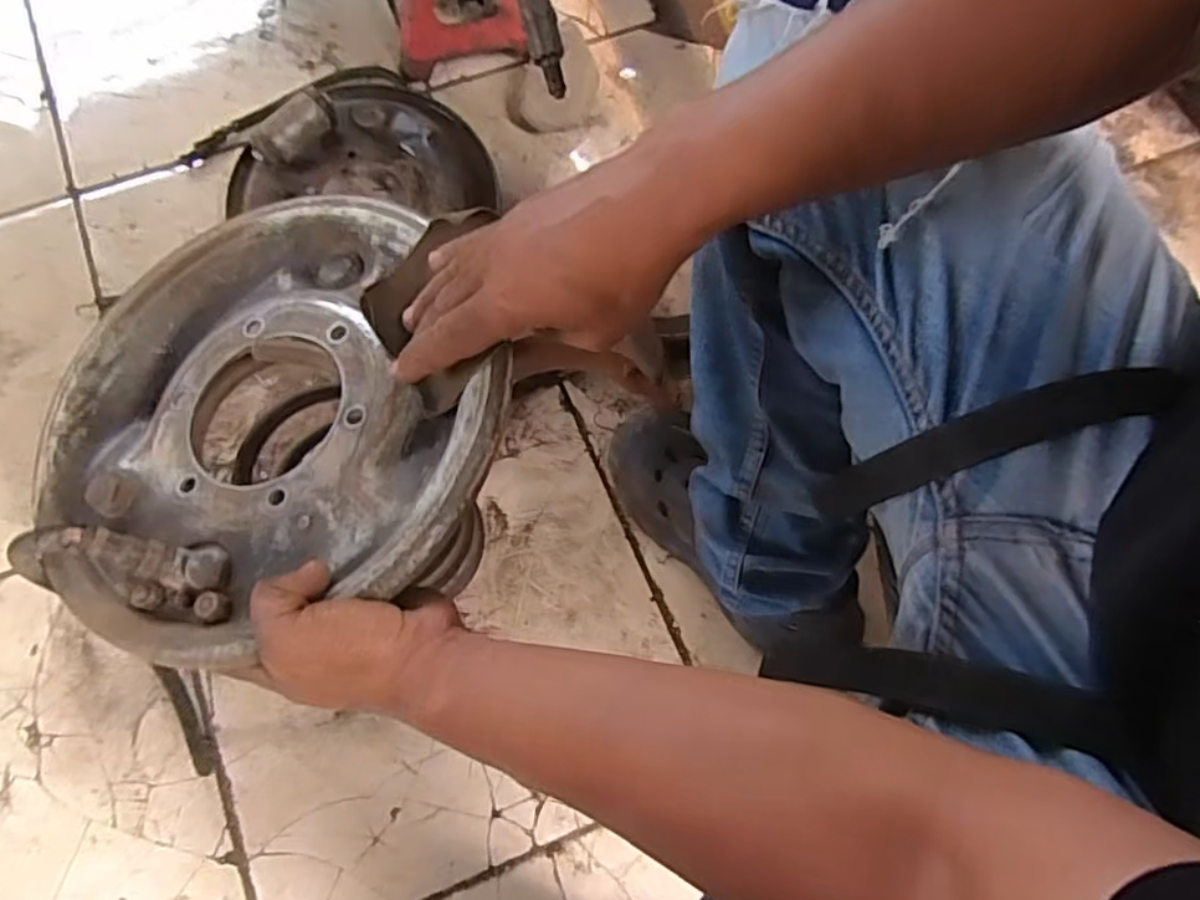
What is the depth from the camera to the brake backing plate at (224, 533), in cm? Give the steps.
Opposite edges: (40, 436), (501, 436)
Actual size across the line of sight ≈ 24.2 cm
Size in pixels = 501 - 40 = 461 px
Focal length ≈ 750 px
Distance from the camera = focal length · actual size / size in pixels = 750 · 24.2 / 461 = 39.4 cm
